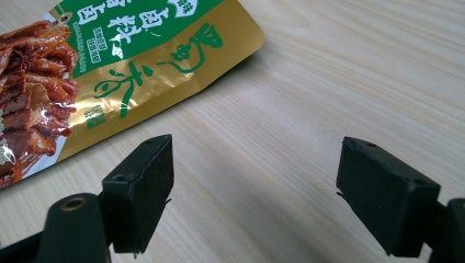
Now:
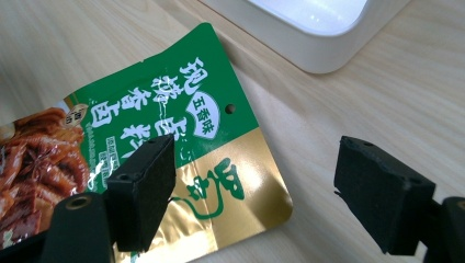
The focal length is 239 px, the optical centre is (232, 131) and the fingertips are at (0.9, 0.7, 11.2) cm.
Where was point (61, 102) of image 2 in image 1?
[47, 15]
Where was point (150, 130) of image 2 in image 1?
[135, 19]
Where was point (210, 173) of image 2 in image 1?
[191, 39]
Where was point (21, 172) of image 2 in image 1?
[8, 67]
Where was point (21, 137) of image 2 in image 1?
[7, 44]
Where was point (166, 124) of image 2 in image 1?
[149, 14]
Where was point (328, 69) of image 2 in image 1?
out of view
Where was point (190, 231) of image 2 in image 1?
[176, 83]
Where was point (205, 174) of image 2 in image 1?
[187, 41]
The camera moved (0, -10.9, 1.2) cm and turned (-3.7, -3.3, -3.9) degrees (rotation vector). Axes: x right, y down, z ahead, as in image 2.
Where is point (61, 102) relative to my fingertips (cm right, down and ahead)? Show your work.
Same point in image 1: (47, 15)
Lens distortion: small
Corrected for the turn = (47, 15) rotated by (3.7, 3.3, 3.9) degrees = (71, -11)
Parallax in y = -11 - 102 = -113 px
Pixels from centre = -11 - 131 = -142 px
Depth = (focal length × move down - pixels from centre × move ahead) / parallax = (239 × (-10.9) - (-142) × 1.2) / (-113) = (-2605.1 - (-170.4)) / (-113) = -2434.7 / (-113) = 21.5 cm
Right of the camera = (x - centre x) × depth / focal length = (61 - 232) × 21.5 / 239 = -15.4 cm
Down from the camera = (y - centre y) × depth / focal length = (102 - 131) × 21.5 / 239 = -2.6 cm
From the fingertips = (right, down, depth) - fingertips = (-15.4, -2.6, 21.5) - (0.9, 0.7, 11.2) = (-16.3, -3.3, 10.3) cm
Between the fingers? no
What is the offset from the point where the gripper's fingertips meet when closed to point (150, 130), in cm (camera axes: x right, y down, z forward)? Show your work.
Same point in image 1: (135, 19)
Lens distortion: small
Corrected for the turn = (135, 19) rotated by (3.7, 3.3, 3.9) degrees = (156, -4)
Parallax in y = -4 - 130 = -134 px
Pixels from centre = -4 - 131 = -135 px
Depth = (focal length × move down - pixels from centre × move ahead) / parallax = (239 × (-10.9) - (-135) × 1.2) / (-134) = (-2605.1 - (-162)) / (-134) = -2443.1 / (-134) = 18.2 cm
Right of the camera = (x - centre x) × depth / focal length = (150 - 232) × 18.2 / 239 = -6.2 cm
Down from the camera = (y - centre y) × depth / focal length = (130 - 131) × 18.2 / 239 = -0.1 cm
From the fingertips = (right, down, depth) - fingertips = (-6.2, -0.1, 18.2) - (0.9, 0.7, 11.2) = (-7.1, -0.8, 7.0) cm
Between the fingers? no
